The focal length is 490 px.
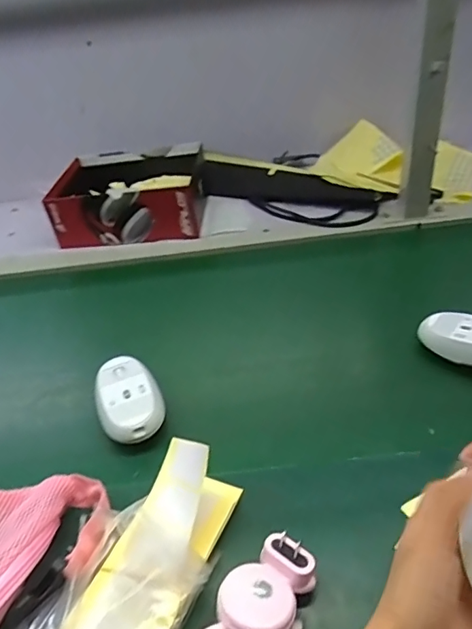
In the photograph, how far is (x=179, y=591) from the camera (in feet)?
1.111

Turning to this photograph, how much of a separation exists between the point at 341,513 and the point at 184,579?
14.1 cm

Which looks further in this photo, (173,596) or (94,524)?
(94,524)

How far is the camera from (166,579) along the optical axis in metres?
0.343

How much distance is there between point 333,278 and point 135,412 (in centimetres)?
42.5

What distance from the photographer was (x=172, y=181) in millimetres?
901

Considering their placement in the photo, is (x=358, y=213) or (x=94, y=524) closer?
(x=94, y=524)

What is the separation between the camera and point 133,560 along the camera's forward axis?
366mm

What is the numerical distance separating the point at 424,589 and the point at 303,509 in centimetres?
16.0

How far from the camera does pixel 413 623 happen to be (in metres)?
0.253

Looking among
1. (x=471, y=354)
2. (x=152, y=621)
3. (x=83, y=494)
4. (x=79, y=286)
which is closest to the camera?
(x=152, y=621)

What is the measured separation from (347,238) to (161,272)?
0.956 feet

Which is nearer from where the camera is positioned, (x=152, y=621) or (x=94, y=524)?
(x=152, y=621)

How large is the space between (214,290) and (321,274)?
171 millimetres

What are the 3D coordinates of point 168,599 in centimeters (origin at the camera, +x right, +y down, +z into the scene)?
(-4.6, 19.5, 33.6)

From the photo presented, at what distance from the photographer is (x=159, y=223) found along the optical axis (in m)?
0.781

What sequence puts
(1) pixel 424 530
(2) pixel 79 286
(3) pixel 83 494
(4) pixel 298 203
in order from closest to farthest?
(1) pixel 424 530
(3) pixel 83 494
(2) pixel 79 286
(4) pixel 298 203

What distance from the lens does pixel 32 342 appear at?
2.409 ft

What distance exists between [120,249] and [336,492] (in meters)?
0.537

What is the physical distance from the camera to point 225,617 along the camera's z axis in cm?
32.2

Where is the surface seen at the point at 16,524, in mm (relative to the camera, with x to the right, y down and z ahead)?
(-175, 167, 392)

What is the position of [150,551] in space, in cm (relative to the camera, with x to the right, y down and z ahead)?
(-6.4, 17.7, 36.7)

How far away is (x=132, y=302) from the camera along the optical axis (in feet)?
2.461
